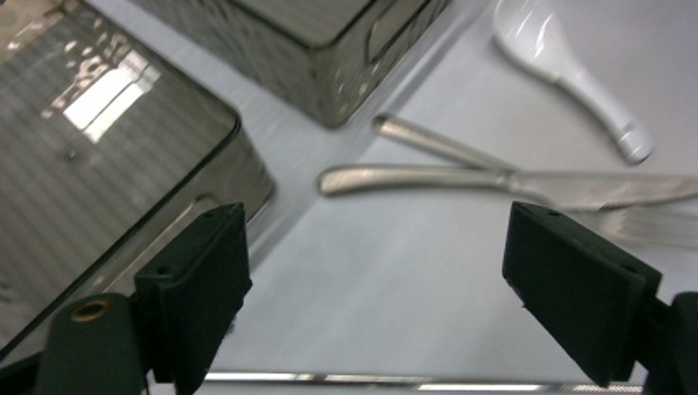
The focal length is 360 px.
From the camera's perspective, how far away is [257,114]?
24.4 centimetres

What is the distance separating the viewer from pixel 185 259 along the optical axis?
0.069 meters

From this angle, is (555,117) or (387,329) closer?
(387,329)

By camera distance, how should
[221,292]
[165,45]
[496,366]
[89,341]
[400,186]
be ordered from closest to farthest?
[89,341]
[221,292]
[496,366]
[400,186]
[165,45]

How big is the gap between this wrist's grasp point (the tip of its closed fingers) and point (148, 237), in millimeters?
99

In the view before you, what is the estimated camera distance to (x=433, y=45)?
25.4cm

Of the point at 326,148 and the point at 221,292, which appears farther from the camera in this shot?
the point at 326,148

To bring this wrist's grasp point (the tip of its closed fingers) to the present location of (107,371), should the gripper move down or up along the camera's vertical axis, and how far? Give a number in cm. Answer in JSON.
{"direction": "down", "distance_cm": 1.6}

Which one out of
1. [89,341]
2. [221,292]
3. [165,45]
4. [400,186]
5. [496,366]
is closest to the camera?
[89,341]

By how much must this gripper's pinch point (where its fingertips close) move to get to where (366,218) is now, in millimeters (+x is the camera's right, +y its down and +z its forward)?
(1, 5, 102)

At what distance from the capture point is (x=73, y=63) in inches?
10.53

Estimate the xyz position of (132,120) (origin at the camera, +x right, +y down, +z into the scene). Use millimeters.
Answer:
(-150, -54, 246)

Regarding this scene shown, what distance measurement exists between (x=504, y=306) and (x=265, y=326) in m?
0.132

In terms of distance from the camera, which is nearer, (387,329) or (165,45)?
(387,329)

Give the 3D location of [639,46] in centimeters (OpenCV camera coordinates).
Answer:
(20.0, -10.4, 24.4)

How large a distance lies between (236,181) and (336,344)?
0.333 ft

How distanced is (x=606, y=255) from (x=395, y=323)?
0.461 feet

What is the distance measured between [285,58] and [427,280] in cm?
14.4

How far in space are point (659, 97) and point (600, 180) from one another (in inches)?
3.00

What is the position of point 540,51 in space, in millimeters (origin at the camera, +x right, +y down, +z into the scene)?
(131, -100, 242)

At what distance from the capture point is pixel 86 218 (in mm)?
224

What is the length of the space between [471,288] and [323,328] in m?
0.085

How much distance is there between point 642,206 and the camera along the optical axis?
207mm

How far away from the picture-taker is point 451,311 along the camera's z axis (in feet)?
0.640

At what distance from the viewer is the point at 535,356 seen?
7.30 inches

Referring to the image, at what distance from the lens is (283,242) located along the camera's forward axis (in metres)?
0.213

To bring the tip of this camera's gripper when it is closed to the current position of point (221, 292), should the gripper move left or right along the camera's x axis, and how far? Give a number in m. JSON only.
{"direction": "left", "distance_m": 0.038}
